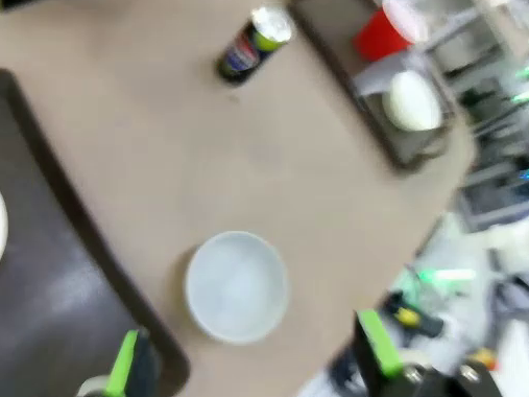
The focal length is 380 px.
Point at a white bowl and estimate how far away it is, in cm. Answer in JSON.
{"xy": [238, 286], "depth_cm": 40.5}
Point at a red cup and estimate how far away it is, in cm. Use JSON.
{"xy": [382, 36], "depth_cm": 58.3}
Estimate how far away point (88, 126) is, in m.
0.388
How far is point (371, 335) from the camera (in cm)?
11.8
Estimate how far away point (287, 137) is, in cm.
50.9
